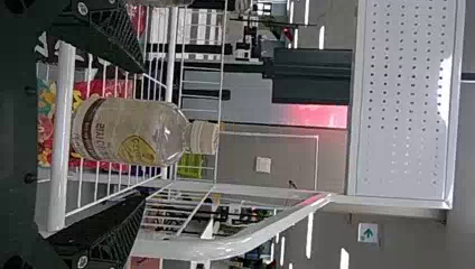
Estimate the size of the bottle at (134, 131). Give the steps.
True size ≈ 12.4 cm
Edge pixels: (71, 127), (218, 138)
Apparent size = √((218 − 71)² + (138 − 127)²) = 147 px
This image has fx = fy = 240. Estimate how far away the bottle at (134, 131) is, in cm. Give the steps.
Distance from the camera = focal length × true size ÷ apparent size = 240 × 12.4 ÷ 147 = 20.2 cm
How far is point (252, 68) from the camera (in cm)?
136.0
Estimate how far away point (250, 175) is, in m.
2.08
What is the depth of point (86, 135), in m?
0.20
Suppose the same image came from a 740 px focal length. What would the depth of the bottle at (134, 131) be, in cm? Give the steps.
Distance from the camera = focal length × true size ÷ apparent size = 740 × 12.4 ÷ 147 = 62.4 cm
